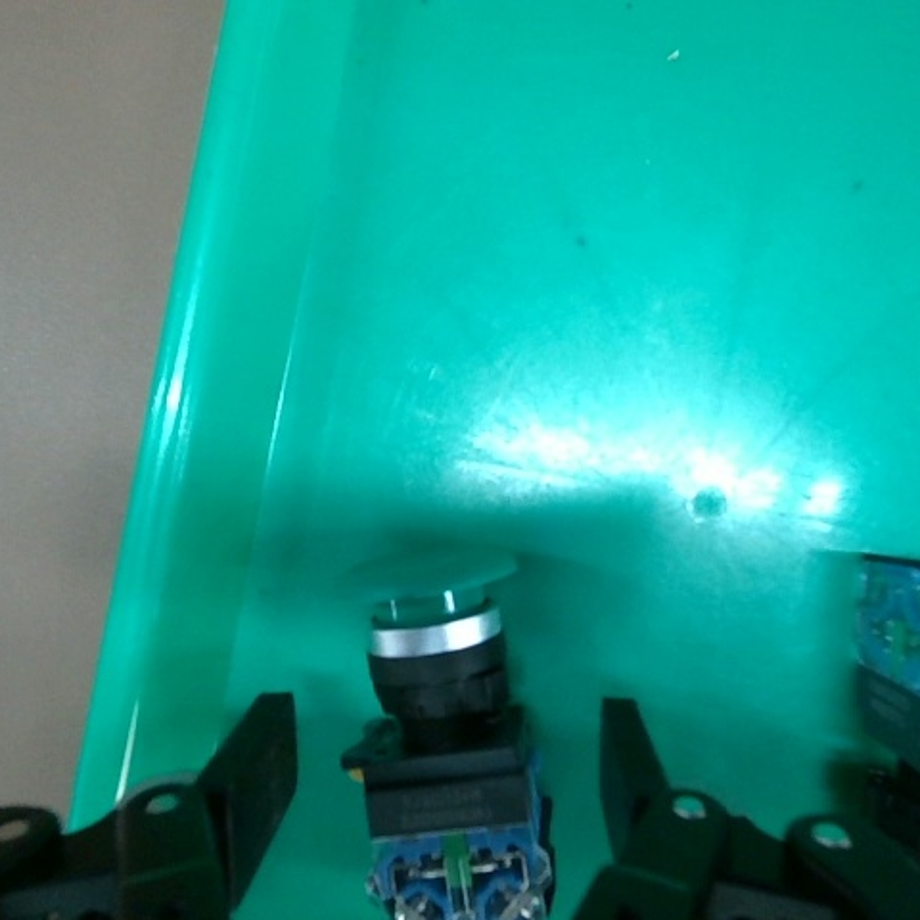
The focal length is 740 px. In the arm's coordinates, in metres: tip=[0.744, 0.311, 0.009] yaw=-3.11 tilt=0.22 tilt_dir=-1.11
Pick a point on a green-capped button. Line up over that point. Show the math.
Green-capped button: at (437, 660)
Going straight down, the gripper lands at: (452, 733)
Gap right in the picture ≈ 0.001 m
Gap up in the picture ≈ 0.019 m
Picture right, in the arm's axes = (cos(yaw), sin(yaw)) = (cos(-3.11), sin(-3.11)) = (-1.000, -0.032)
Picture up, in the arm's axes = (-sin(yaw), cos(yaw)) = (0.032, -1.000)
Move = gap right · picture right + gap up · picture up = 0.001 · (-1.000, -0.032) + 0.019 · (0.032, -1.000) = (0.000, -0.019) m
Target = tip + move = (0.744, 0.311) + (0.000, -0.019) = (0.744, 0.292) m
Length of the move = √(0.000² + (-0.019)²) = 0.019 m
Lined up before the move (within 0.02 m)? 0.019 < 0.02, so yes
